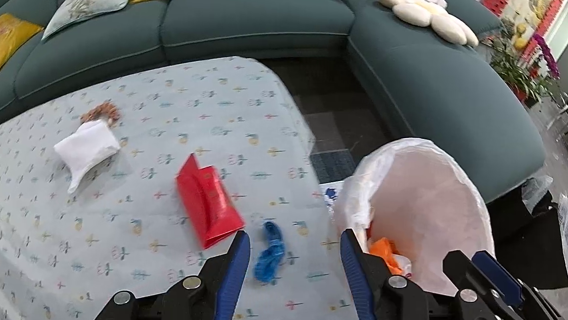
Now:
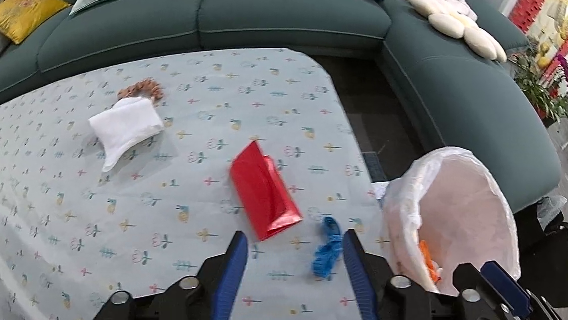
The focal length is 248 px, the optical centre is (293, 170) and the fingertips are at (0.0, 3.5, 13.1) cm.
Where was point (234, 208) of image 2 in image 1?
[180, 219]
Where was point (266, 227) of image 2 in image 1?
[206, 236]
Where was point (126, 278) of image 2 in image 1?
[94, 288]
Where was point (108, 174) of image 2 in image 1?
[74, 194]
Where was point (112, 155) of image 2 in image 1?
[76, 177]
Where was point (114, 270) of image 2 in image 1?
[84, 282]
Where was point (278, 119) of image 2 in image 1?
[223, 129]
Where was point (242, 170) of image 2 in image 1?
[185, 183]
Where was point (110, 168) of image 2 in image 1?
[74, 189]
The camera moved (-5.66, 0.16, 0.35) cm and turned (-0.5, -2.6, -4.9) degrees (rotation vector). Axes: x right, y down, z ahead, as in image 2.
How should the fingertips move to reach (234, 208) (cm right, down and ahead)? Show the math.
In image 1: (180, 219)
Lens distortion: too large to triangulate
Depth ≈ 26.1 cm
Right of the camera ≈ -6.5 cm
Down from the camera ≈ 4.2 cm
Offset = (right, down, depth) − fingertips = (-6.5, 4.2, 26.1) − (0.0, 3.5, 13.1) = (-6.5, 0.7, 13.0) cm
Would closing now pinch that exact spot? no
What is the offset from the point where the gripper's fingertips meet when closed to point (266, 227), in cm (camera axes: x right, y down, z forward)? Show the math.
In image 1: (206, 236)
Lens distortion: too large to triangulate
Depth ≈ 23.3 cm
Right of the camera ≈ -2.6 cm
Down from the camera ≈ 5.5 cm
Offset = (right, down, depth) − fingertips = (-2.6, 5.5, 23.3) − (0.0, 3.5, 13.1) = (-2.6, 2.0, 10.2) cm
Would closing now pinch that exact spot? no
